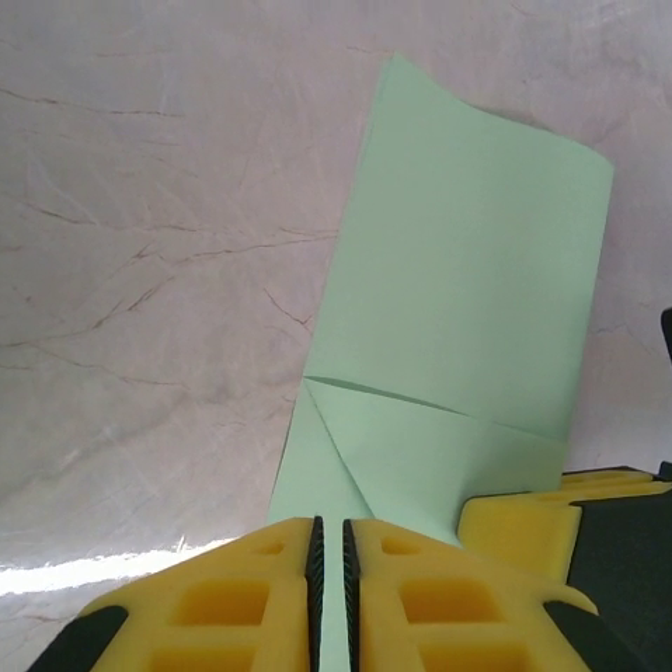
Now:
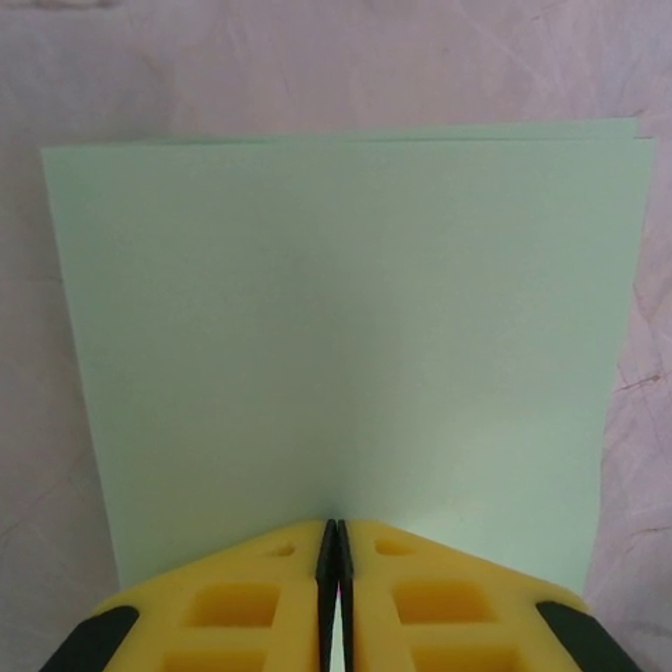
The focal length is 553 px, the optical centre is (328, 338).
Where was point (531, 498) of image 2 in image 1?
[500, 268]
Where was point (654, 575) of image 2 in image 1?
[562, 375]
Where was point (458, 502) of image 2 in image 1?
[468, 246]
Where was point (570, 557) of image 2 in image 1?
[518, 325]
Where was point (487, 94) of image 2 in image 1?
[485, 42]
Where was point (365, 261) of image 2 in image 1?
[441, 92]
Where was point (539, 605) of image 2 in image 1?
on the gripper
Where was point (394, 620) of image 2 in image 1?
on the gripper
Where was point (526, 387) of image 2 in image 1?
[498, 194]
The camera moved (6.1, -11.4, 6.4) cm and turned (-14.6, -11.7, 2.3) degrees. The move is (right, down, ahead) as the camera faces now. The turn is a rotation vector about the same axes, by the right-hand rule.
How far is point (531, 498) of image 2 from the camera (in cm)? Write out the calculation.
Match in image 1: (500, 268)
Lens distortion: small
Corrected for the turn = (500, 268) rotated by (14.6, 11.7, -2.3) degrees = (647, 91)
Shift in y = 91 − 498 = -407 px
Pixels from centre = 91 − 338 = -247 px
Depth = (focal length × move down − pixels from centre × move ahead) ÷ shift = (553 × (-11.4) − (-247) × 6.4) ÷ (-407) = (-6304.2 − (-1580.8)) ÷ (-407) = -4723.4 ÷ (-407) = 11.6 cm
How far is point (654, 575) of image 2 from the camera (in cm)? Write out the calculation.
Match in image 1: (562, 375)
Lens distortion: small
Corrected for the turn = (562, 375) rotated by (14.6, 11.7, -2.3) degrees = (715, 215)
Shift in y = 215 − 575 = -360 px
Pixels from centre = 215 − 338 = -123 px
Depth = (focal length × move down − pixels from centre × move ahead) ÷ shift = (553 × (-11.4) − (-123) × 6.4) ÷ (-360) = (-6304.2 − (-787.2)) ÷ (-360) = -5517 ÷ (-360) = 15.3 cm
